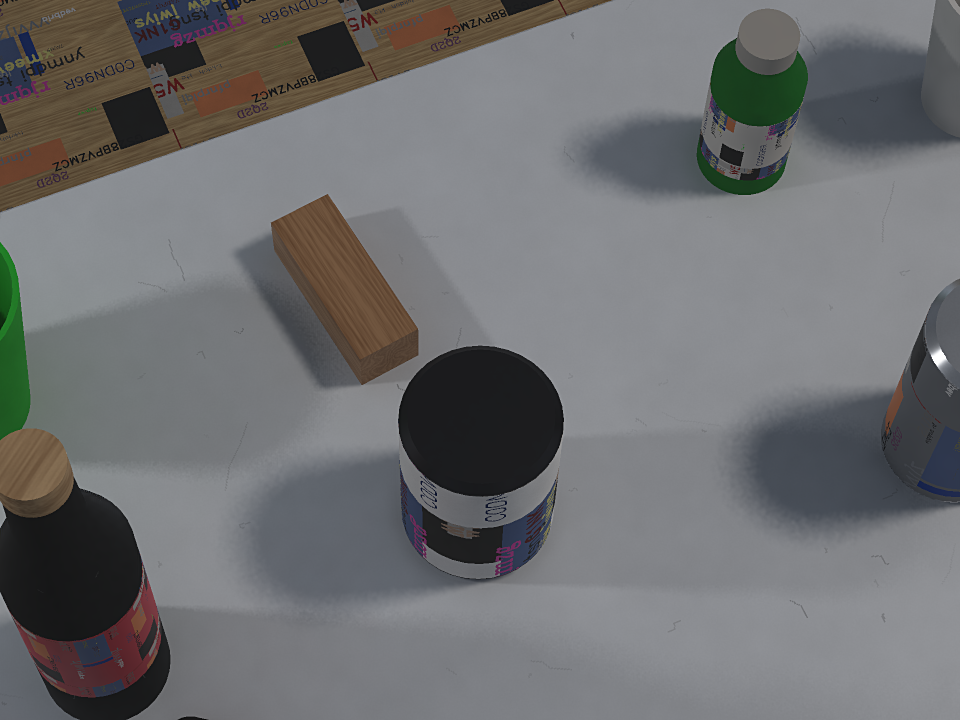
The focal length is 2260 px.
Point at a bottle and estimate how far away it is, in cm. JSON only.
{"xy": [753, 105], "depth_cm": 111.5}
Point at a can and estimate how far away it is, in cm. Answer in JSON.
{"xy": [479, 460], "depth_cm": 99.7}
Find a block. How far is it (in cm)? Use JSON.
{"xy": [345, 289], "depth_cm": 112.6}
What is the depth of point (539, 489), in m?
1.015
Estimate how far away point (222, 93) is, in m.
2.260
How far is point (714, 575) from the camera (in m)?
1.092
